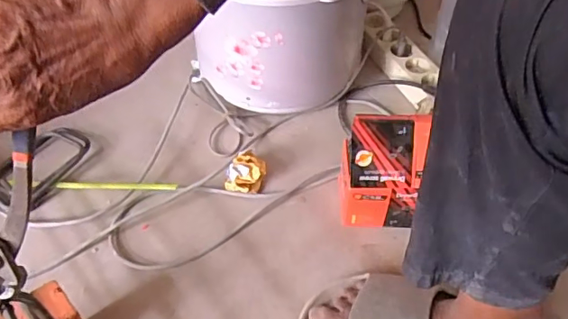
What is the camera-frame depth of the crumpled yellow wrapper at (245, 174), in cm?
68.8
